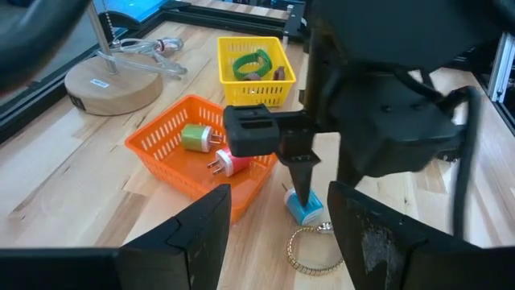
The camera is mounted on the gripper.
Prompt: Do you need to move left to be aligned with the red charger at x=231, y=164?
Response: Yep

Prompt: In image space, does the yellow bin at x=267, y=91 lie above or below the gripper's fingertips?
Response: The yellow bin at x=267, y=91 appears above the gripper's fingertips in the photo.

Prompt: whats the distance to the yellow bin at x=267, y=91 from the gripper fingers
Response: The yellow bin at x=267, y=91 is 30.9 centimeters away.

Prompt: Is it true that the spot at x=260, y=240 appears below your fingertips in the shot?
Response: Yep.

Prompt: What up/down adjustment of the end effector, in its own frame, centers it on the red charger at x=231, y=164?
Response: Move 6.9 centimeters down.

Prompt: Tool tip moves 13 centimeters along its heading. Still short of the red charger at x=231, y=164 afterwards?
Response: Yep

